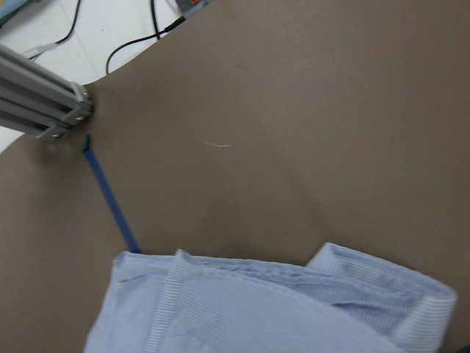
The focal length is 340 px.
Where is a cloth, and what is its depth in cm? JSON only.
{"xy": [351, 301], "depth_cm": 29.4}
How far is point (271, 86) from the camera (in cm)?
33.7
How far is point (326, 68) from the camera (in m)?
0.326
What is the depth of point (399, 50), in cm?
31.4
